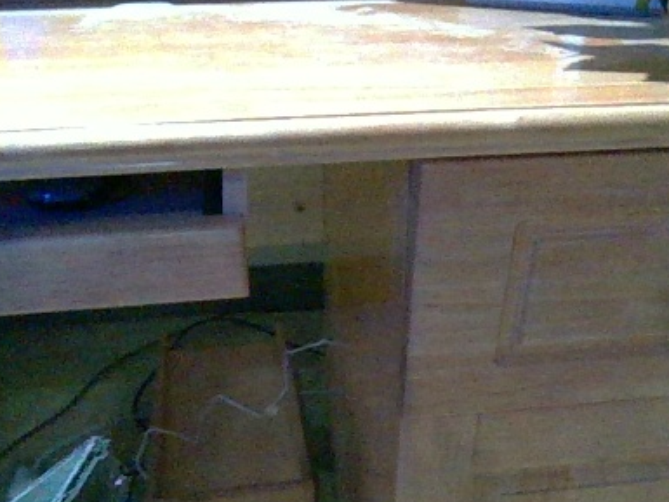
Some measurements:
Is the point at column 483, row 21 set back farther from the camera than the drawer cabinet at column 612, row 461? (yes/no) -> Yes.
